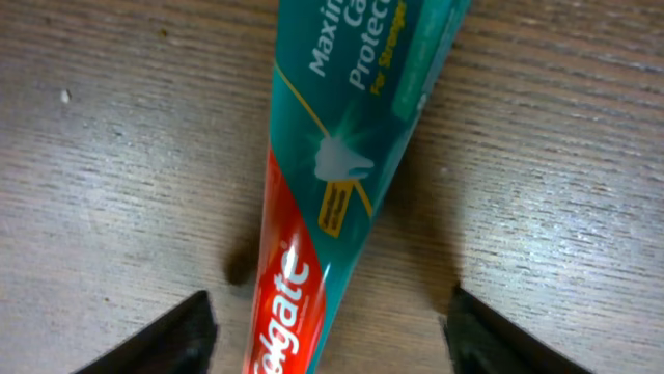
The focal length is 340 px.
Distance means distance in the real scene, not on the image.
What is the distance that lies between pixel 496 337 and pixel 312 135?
2.13 inches

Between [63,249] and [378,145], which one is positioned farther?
[63,249]

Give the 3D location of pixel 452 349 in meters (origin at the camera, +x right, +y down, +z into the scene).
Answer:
(0.032, 0.044, 0.090)

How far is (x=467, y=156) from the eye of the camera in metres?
0.075

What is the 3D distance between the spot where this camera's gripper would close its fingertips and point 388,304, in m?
0.018

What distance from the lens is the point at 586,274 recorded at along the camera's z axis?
0.290 ft

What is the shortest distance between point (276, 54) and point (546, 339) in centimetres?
11.1

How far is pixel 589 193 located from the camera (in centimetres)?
7.7

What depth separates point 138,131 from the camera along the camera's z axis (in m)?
0.078

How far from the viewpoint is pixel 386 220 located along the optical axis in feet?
0.279

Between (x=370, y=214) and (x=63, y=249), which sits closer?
(x=370, y=214)

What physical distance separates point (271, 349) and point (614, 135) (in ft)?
0.308

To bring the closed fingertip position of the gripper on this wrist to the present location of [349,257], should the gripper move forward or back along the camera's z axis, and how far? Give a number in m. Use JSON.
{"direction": "back", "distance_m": 0.019}

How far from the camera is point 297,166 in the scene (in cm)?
6.7

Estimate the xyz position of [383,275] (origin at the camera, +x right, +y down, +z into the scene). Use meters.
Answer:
(0.014, 0.025, 0.095)

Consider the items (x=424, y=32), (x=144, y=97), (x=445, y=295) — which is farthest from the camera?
(x=445, y=295)

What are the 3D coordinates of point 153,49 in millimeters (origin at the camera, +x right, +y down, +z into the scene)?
(-37, -28, 69)

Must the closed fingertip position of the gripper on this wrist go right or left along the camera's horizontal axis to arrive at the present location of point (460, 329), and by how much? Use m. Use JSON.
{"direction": "right", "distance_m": 0.033}

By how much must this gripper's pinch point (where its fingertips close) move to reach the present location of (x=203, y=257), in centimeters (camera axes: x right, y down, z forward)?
(-3.6, -1.4, 0.2)

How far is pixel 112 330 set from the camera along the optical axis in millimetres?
119

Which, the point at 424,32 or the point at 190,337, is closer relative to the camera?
the point at 424,32

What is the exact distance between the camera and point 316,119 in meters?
0.062

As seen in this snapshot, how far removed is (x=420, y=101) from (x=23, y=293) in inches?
5.51

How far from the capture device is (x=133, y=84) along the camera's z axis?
7.3cm

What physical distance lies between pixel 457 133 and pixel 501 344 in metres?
0.043

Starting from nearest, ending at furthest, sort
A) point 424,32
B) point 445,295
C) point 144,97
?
point 424,32
point 144,97
point 445,295

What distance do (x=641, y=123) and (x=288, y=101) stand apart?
7.1 cm
